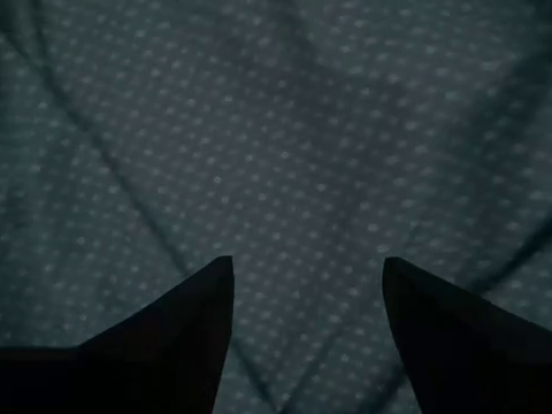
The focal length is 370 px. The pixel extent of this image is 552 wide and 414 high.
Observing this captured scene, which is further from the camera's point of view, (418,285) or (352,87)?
(352,87)

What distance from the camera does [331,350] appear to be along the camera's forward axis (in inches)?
7.17

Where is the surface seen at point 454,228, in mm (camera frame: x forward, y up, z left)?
(175, -10, -83)

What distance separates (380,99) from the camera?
0.578ft

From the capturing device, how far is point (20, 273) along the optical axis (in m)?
0.20

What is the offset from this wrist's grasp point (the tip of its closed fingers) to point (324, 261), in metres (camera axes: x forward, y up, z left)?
(0.072, -0.007, -0.015)

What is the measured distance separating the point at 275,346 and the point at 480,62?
16.5 centimetres

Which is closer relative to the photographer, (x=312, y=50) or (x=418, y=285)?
(x=418, y=285)

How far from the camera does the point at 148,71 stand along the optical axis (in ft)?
0.61

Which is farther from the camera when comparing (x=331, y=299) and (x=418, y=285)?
(x=331, y=299)

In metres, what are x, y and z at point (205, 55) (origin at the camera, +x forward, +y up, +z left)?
(0.184, 0.075, 0.035)

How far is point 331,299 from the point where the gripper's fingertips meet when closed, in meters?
0.08

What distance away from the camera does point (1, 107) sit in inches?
7.69

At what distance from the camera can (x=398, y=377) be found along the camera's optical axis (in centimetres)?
17.8

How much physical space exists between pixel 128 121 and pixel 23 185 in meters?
0.07

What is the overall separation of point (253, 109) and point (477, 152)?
10.6cm

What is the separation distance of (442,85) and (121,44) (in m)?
0.16

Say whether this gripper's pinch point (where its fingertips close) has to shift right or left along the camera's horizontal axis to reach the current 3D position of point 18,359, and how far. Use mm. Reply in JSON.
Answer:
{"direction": "left", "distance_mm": 33}

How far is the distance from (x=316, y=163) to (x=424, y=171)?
0.05m

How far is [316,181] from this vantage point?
0.18m

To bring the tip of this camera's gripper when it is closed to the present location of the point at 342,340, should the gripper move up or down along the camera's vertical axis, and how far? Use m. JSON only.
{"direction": "down", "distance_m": 0.046}

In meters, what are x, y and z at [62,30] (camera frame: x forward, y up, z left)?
(0.191, 0.092, 0.111)

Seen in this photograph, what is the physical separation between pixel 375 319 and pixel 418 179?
6.9cm

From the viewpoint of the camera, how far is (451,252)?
175 millimetres

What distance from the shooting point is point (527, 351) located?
0.192ft
